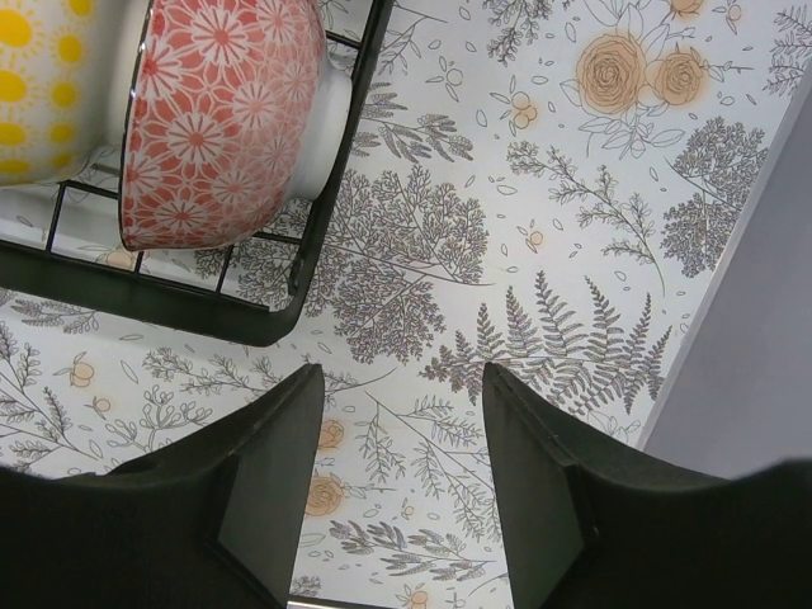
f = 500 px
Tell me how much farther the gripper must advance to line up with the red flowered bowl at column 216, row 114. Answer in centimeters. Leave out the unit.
4.0
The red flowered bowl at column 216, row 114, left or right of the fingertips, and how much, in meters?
0.048 left
